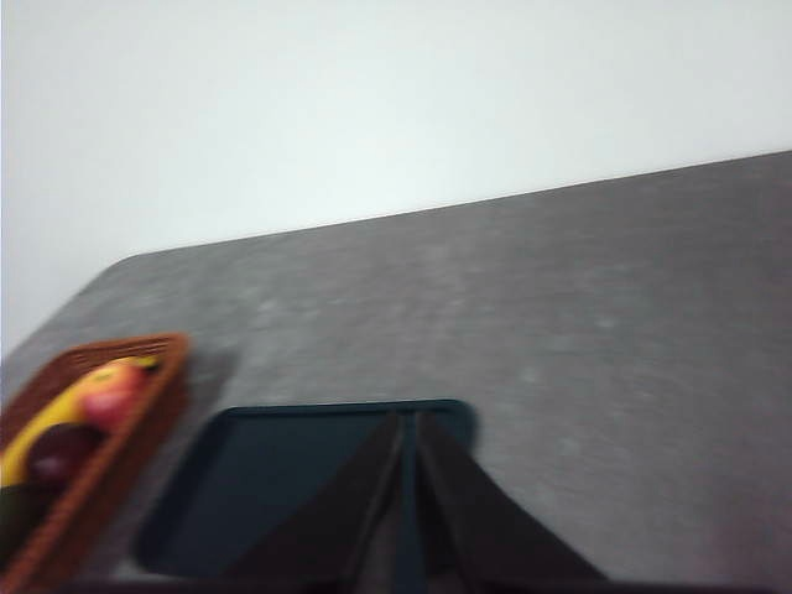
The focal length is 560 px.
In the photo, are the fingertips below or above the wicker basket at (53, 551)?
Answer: above
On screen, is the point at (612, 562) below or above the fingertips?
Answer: below
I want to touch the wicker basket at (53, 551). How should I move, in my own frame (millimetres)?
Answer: 267 mm to the left, then 261 mm down, then 219 mm forward
